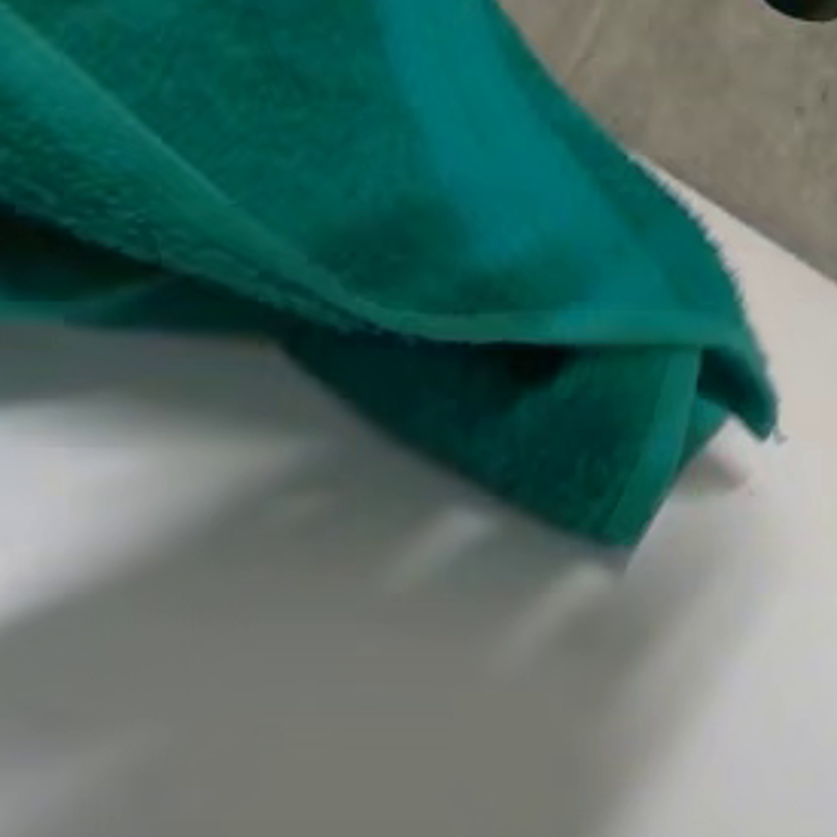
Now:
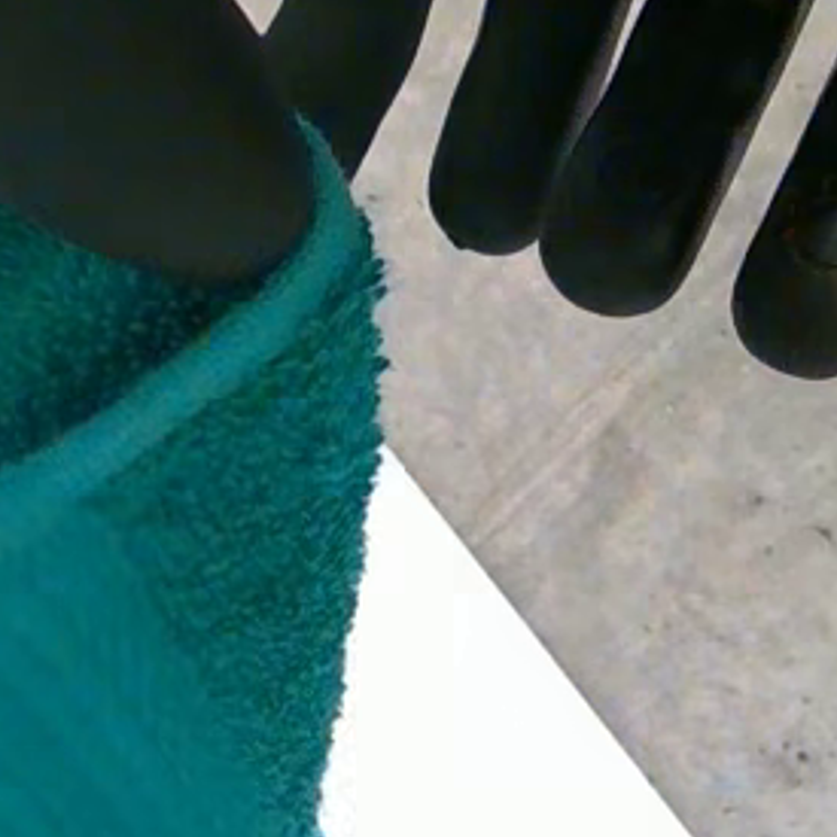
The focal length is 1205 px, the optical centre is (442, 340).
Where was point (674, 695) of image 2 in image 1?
out of view
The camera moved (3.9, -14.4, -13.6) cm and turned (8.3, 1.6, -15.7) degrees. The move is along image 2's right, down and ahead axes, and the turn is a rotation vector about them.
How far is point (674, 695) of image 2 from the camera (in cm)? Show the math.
Same point in image 1: out of view, so can't triangulate
Depth by eye ≈ 66.8 cm
